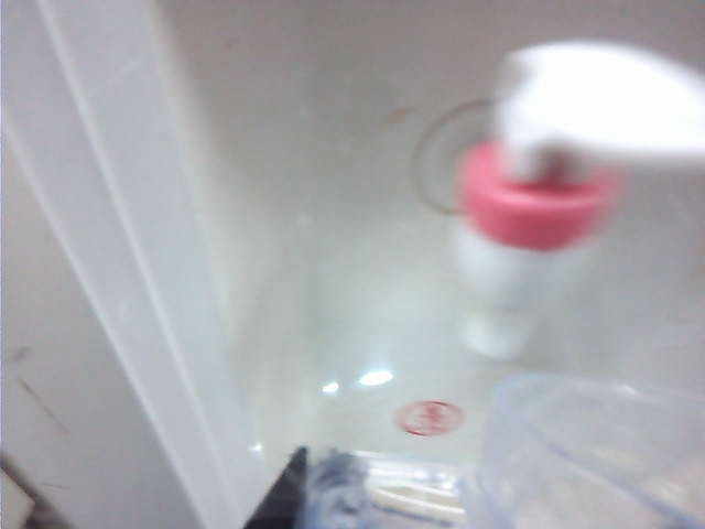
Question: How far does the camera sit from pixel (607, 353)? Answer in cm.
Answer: Around 17.1 cm.

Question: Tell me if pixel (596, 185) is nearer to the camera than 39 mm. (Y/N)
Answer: N.

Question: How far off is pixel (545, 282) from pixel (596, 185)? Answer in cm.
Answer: Around 2.0 cm.

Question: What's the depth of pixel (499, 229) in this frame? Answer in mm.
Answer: Around 82 mm.

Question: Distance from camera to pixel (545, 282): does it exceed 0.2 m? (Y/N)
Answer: N.

